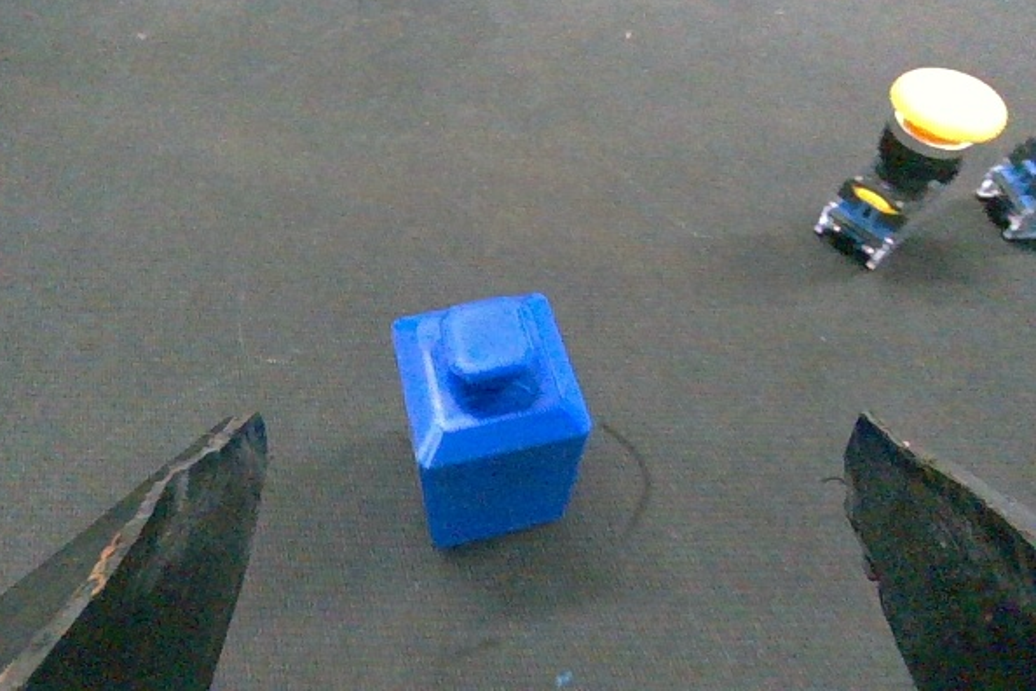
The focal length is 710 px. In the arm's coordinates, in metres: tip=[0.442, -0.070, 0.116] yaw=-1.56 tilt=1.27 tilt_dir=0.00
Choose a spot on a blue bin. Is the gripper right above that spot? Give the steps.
Blue bin: pixel (499, 419)
Going straight down, the gripper lands at: (513, 688)
Offset right in the image ~ -0.006 m
Offset up in the image ~ 0.044 m
Image right, in the arm's axes = (cos(yaw), sin(yaw)) = (cos(-1.56), sin(-1.56)) = (0.011, -1.000)
Image up, in the arm's axes = (-sin(yaw), cos(yaw)) = (1.000, 0.011)
Move = offset right * image right + offset up * image up = -0.006 * (0.011, -1.000) + 0.044 * (1.000, 0.011) = (0.044, 0.006) m
New position = tip + move = (0.442, -0.070) + (0.044, 0.006) = (0.486, -0.064) m
Distance to move = sqrt(0.044**2 + 0.006**2) = 0.044 m
Lined up (within 0.02 m)? 0.044 >= 0.02, so no
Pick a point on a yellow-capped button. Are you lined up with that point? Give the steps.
Yellow-capped button: pixel (944, 107)
Going straight down, the gripper lands at: (513, 688)
Offset right in the image ~ 0.160 m
Offset up in the image ~ 0.168 m
Image right, in the arm's axes = (cos(yaw), sin(yaw)) = (cos(-1.56), sin(-1.56)) = (0.011, -1.000)
Image up, in the arm's axes = (-sin(yaw), cos(yaw)) = (1.000, 0.011)
Move = offset right * image right + offset up * image up = 0.160 * (0.011, -1.000) + 0.168 * (1.000, 0.011) = (0.170, -0.158) m
New position = tip + move = (0.442, -0.070) + (0.170, -0.158) = (0.612, -0.228) m
Distance to move = sqrt(0.170**2 + (-0.158)**2) = 0.232 m
Lined up (within 0.02 m)? 0.232 >= 0.02, so no
